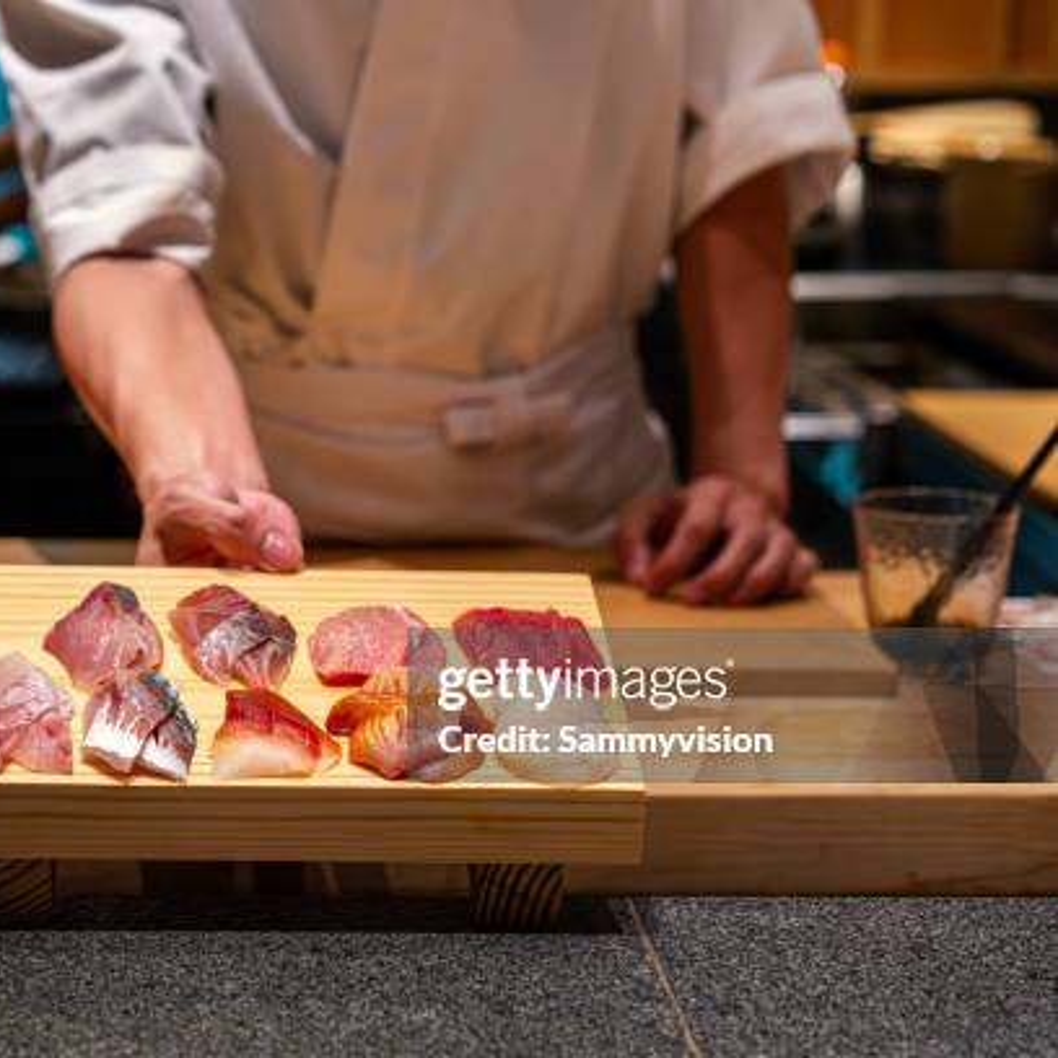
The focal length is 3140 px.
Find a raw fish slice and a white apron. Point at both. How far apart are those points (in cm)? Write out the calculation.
Raw fish slice: pixel (525, 639), depth ≈ 138.1 cm
White apron: pixel (460, 449), depth ≈ 190.7 cm
Offset across the image ≈ 9.7 cm
Depth offset = 190.7 − 138.1 = 52.6 cm
Total distance = √(offset across the image² + depth offset²) = √(9.7² + 52.6²) = 53.5 cm
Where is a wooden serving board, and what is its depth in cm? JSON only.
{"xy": [203, 799], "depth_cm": 134.0}
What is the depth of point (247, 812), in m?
1.342
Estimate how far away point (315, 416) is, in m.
1.914
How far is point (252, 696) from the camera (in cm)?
136.8
